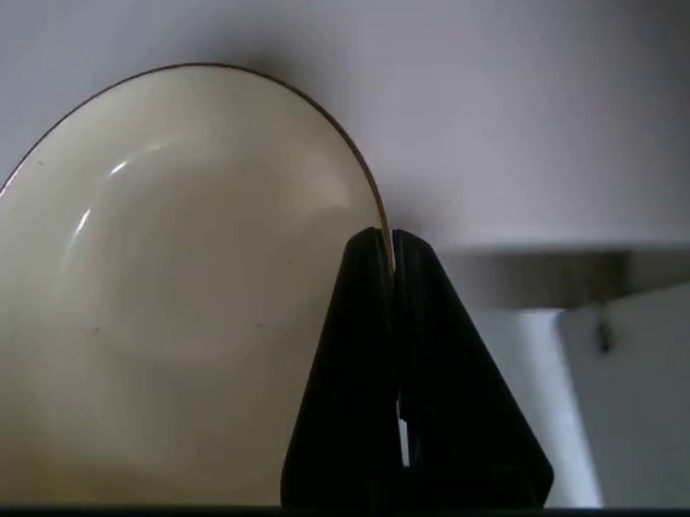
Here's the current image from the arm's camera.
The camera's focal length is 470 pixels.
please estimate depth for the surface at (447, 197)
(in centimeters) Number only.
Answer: 20.4
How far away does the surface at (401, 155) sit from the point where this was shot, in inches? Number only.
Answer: 8.3
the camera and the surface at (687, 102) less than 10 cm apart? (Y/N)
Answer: N
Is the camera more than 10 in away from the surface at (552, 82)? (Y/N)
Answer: N
